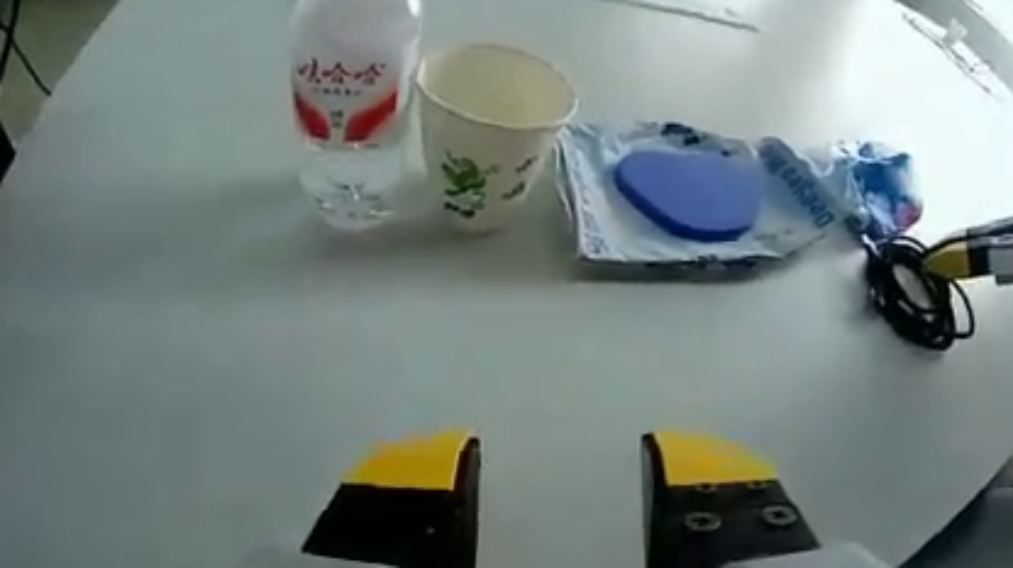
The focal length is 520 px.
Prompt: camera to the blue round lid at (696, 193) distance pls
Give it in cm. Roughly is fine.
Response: 32

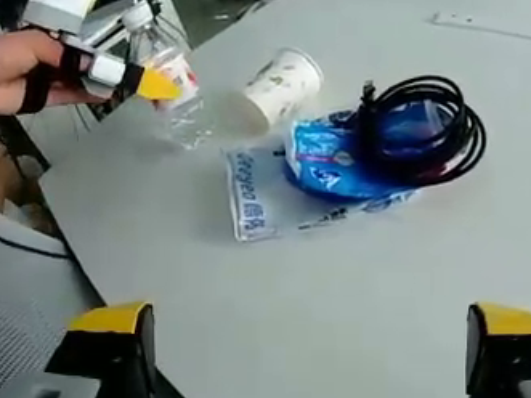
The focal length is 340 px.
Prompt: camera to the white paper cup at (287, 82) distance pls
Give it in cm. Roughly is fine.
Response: 35

